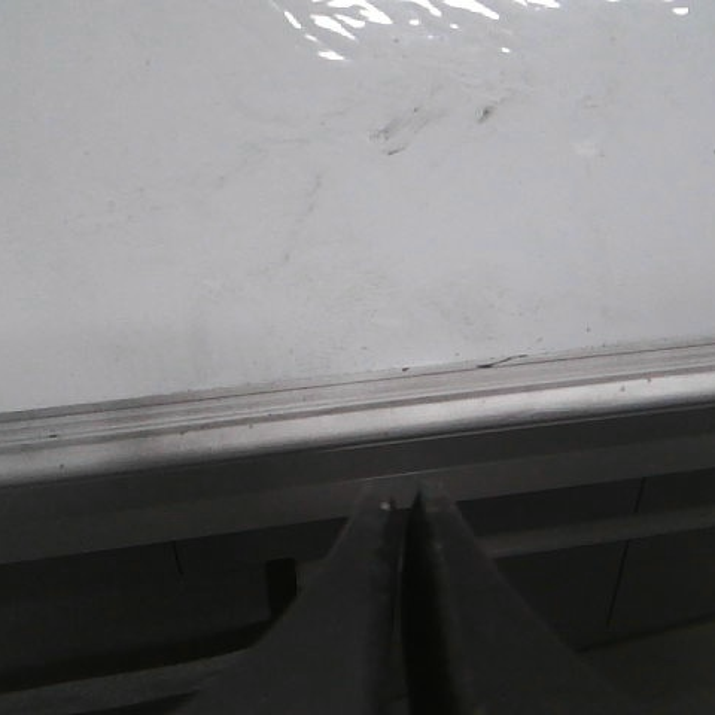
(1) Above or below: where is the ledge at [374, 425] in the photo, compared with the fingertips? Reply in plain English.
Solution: The ledge at [374, 425] appears above the fingertips in the photo.
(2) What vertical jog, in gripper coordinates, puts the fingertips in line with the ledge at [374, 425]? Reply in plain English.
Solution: For the arm to point straight at the ledge at [374, 425], its up/down shift in the tool frame is 2.2cm down.
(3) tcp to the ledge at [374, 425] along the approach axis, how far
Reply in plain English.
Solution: Projected onto the approach axis, the distance from the fingertips to the ledge at [374, 425] comes to 7.8cm.
